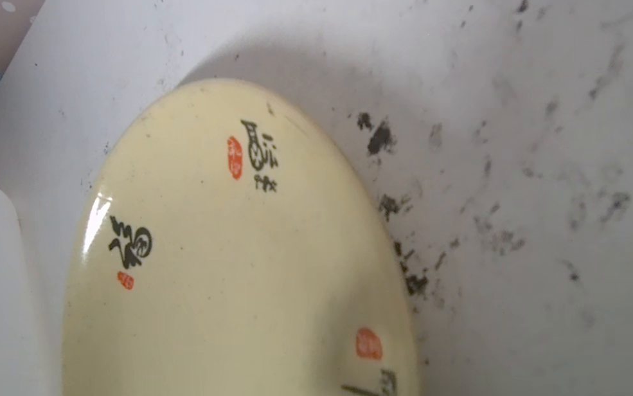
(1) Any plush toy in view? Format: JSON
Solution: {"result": false}
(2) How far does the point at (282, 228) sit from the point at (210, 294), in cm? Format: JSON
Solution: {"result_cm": 3.8}
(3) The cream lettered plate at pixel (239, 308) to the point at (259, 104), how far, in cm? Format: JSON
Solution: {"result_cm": 5.7}
